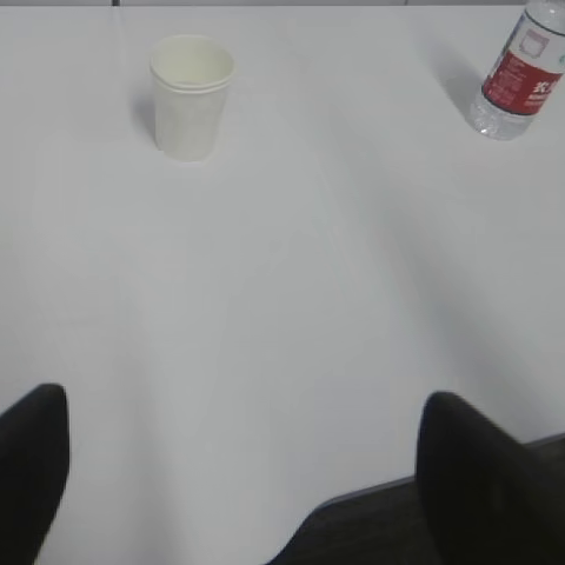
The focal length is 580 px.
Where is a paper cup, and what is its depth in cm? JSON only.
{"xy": [193, 95], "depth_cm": 43.8}
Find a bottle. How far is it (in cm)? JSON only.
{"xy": [527, 71], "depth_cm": 51.6}
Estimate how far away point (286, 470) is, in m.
0.35
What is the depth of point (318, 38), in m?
0.66
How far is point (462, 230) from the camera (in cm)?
49.4
